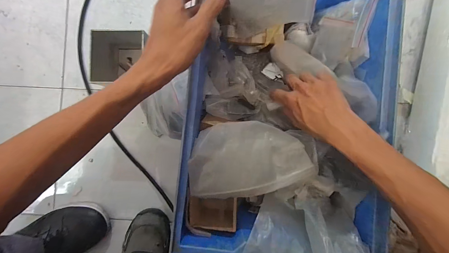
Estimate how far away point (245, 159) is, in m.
0.32
